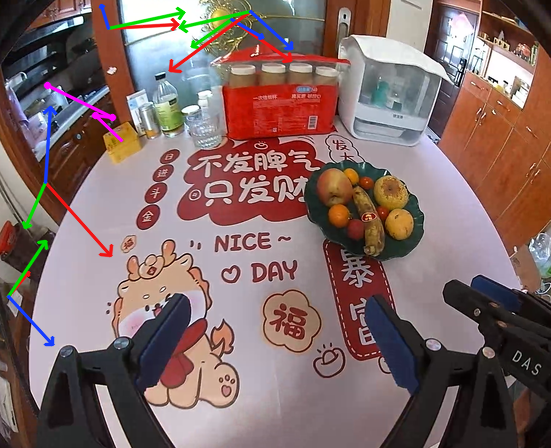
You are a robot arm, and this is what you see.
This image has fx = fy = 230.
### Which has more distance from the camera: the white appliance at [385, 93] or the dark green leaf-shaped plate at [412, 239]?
The white appliance, by depth.

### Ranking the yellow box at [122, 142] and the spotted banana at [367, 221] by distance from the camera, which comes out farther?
Looks like the yellow box.

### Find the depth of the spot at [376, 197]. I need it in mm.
Approximately 394 millimeters.

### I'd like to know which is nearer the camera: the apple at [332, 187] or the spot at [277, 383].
The spot at [277, 383], by the look of it.

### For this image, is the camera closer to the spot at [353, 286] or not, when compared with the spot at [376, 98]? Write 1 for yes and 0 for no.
1

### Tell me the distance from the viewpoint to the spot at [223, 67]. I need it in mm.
The camera is 402 millimeters from the spot at [223, 67].

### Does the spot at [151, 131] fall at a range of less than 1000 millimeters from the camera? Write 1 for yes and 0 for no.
1

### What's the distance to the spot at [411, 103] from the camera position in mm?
Looks like 465 millimeters.

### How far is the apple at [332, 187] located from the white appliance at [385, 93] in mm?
It comes to 355 millimeters.

